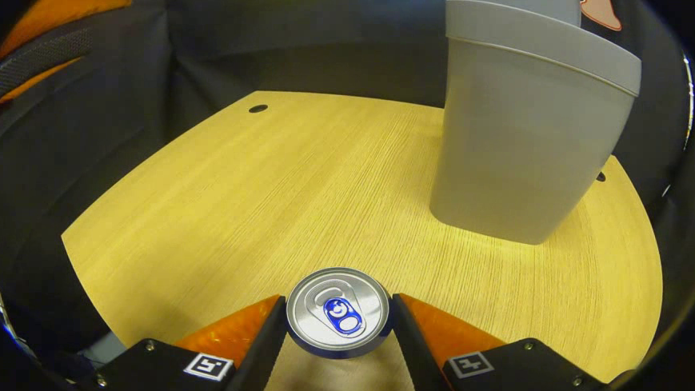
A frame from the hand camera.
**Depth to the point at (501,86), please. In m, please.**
It's about 0.169m away.

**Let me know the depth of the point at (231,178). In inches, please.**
Estimated at 16.1in.

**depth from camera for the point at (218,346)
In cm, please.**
7.9cm from the camera.

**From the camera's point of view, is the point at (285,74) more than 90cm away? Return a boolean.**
False

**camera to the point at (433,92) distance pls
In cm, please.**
Maybe 56.1cm.

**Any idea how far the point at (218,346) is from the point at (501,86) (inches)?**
About 10.7in apart.

